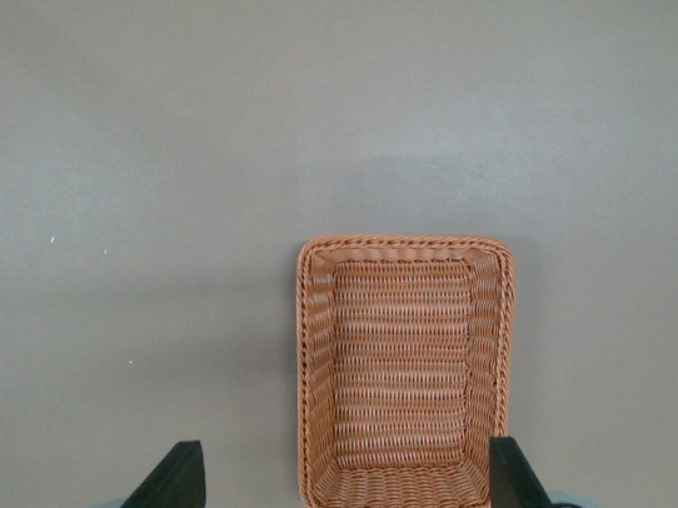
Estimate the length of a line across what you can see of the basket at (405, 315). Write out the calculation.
True span ≈ 24.2 cm
Opposite edges: (299, 377), (508, 377)
Apparent span = 508 − 299 = 209 px
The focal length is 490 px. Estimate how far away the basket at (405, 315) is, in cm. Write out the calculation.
Distance from the camera = focal length × true span / apparent span = 490 × 24.2 / 209 = 56.7 cm
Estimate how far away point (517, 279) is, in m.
0.600
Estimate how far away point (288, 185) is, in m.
0.587
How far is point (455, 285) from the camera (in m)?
0.599
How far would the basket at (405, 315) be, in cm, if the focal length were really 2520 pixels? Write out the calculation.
Distance from the camera = focal length × true span / apparent span = 2520 × 24.2 / 209 = 291.8 cm
